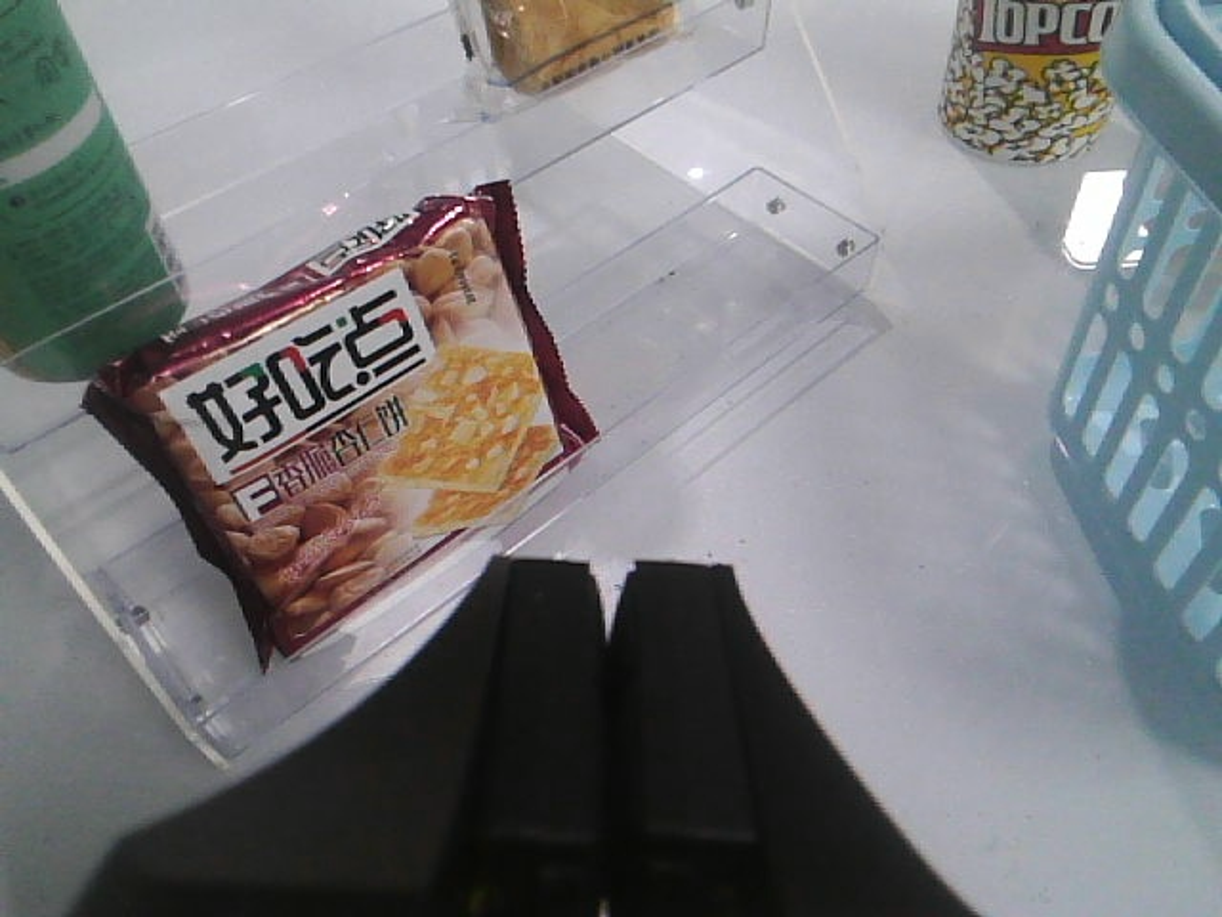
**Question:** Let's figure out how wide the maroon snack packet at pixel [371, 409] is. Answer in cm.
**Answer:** 13.8 cm

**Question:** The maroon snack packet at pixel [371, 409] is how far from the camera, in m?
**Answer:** 0.306 m

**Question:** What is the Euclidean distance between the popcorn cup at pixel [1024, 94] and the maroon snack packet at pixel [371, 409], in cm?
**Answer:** 38.1 cm

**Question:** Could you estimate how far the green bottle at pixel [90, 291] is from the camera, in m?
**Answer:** 0.279 m

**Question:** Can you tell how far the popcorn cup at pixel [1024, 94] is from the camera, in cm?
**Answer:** 48.8 cm

